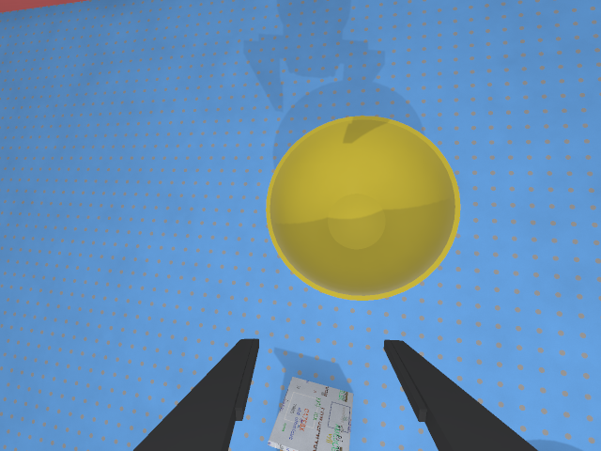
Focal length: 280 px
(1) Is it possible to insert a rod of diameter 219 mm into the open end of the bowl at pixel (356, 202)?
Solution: no
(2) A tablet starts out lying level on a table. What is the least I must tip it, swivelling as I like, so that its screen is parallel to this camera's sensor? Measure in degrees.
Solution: 15
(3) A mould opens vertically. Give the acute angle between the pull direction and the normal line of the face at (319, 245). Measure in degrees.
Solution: 46
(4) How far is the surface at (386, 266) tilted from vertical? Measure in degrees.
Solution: 37
